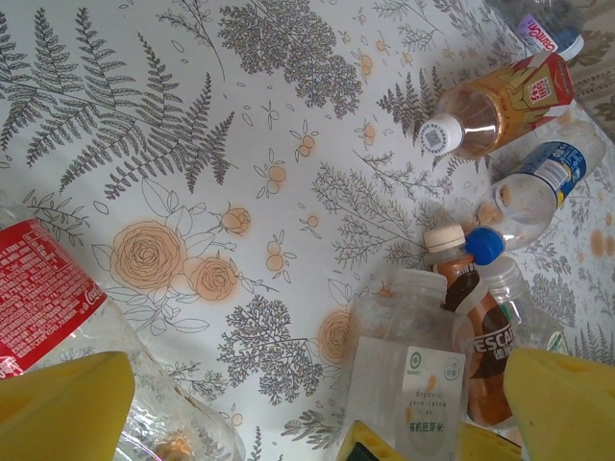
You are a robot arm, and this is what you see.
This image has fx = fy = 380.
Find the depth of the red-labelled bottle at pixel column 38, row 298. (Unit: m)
Approximately 0.137 meters.
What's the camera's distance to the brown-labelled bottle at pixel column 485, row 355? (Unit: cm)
Approximately 28.8 centimeters.
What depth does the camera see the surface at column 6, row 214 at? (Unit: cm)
Approximately 18.1 centimeters.
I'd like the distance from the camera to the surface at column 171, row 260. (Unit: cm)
Approximately 22.1 centimeters.
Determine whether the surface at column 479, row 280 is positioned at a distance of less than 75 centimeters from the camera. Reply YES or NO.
YES.
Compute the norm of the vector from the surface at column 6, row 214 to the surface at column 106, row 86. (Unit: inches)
Approximately 3.3 inches.
